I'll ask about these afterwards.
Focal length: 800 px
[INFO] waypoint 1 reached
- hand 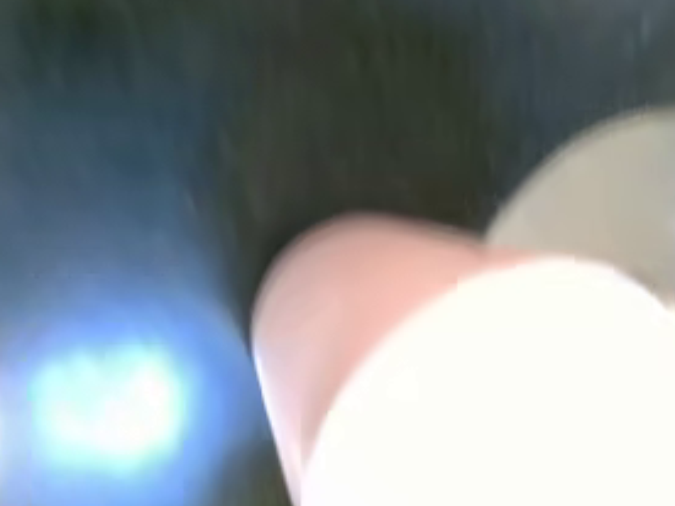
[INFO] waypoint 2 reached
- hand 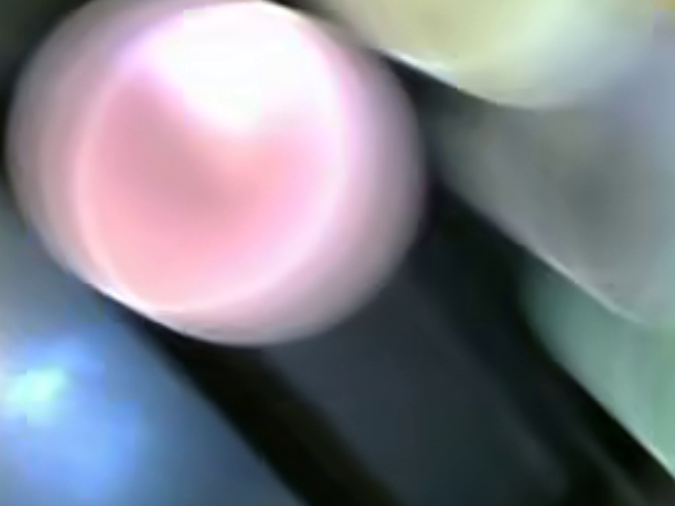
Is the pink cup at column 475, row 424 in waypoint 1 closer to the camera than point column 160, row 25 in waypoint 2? yes
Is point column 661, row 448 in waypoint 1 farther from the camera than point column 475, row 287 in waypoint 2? no
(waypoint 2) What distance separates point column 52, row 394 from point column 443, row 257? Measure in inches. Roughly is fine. 5 inches
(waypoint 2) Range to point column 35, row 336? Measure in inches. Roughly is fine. 10 inches
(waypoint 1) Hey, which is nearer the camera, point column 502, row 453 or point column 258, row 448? point column 502, row 453
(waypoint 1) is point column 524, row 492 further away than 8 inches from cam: no
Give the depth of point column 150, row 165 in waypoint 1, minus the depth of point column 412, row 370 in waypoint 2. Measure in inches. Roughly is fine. -4 inches
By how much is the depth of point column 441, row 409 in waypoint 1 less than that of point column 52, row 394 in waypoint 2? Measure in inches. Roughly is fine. 5 inches
